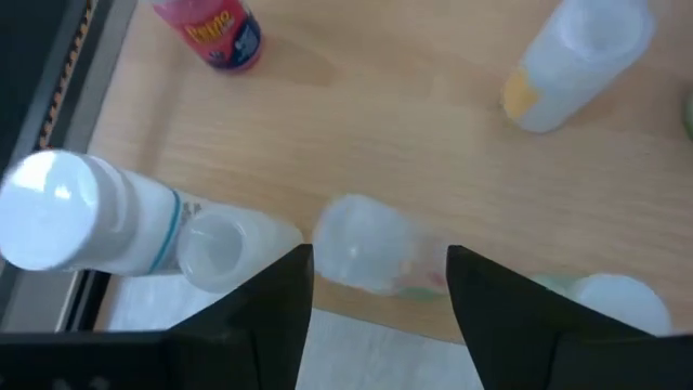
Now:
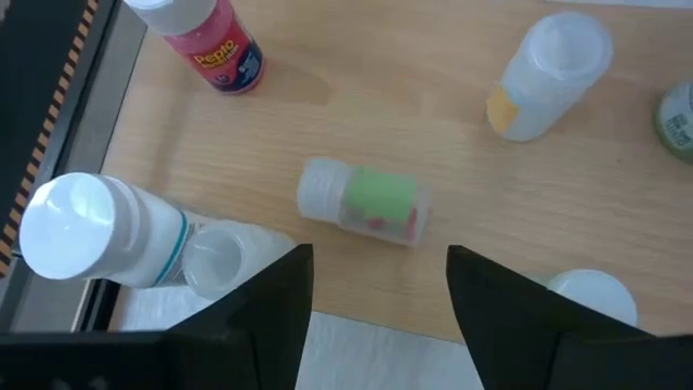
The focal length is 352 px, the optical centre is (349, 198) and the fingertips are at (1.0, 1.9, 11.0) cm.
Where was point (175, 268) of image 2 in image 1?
[170, 255]
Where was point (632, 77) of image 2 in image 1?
[663, 67]
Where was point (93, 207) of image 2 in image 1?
[74, 188]
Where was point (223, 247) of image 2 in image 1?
[222, 233]
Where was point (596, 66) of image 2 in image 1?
[634, 46]
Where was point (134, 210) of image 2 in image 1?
[121, 191]
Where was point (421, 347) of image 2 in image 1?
[420, 346]
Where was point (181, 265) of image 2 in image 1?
[175, 252]
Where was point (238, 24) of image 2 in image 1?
out of view
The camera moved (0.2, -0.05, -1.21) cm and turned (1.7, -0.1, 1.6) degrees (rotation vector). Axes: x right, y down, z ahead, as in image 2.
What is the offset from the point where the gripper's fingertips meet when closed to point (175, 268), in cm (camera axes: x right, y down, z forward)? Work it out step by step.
Same point in image 1: (170, 255)
Lens distortion: small
With the camera's turn undone = (170, 255) rotated by (-1.7, 0.1, -1.6) degrees = (172, 271)
Parallax in x = 172 − 175 = -3 px, too small to triangulate
Depth ≈ 14.6 cm
Right of the camera = (x − centre x) × depth / focal length = (175 − 349) × 14.6 / 352 = -7.2 cm
Down from the camera = (y − centre y) × depth / focal length = (268 − 198) × 14.6 / 352 = 2.9 cm
Offset = (right, down, depth) − fingertips = (-7.2, 2.9, 14.6) − (1.0, 1.9, 11.0) = (-8.2, 1.0, 3.6) cm
Would the fingertips close on that exact spot? no
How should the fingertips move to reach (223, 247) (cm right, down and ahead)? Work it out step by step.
Same point in image 1: (222, 233)
Lens distortion: small
With the camera's turn undone = (222, 233) rotated by (-1.7, 0.1, -1.6) degrees = (223, 247)
Parallax in x = 223 − 223 = 0 px, too small to triangulate
Depth ≈ 13.9 cm
Right of the camera = (x − centre x) × depth / focal length = (223 − 349) × 13.9 / 352 = -5.0 cm
Down from the camera = (y − centre y) × depth / focal length = (247 − 198) × 13.9 / 352 = 1.9 cm
Offset = (right, down, depth) − fingertips = (-5.0, 1.9, 13.9) − (1.0, 1.9, 11.0) = (-6.0, 0.0, 2.9) cm
Would the fingertips close on that exact spot? no
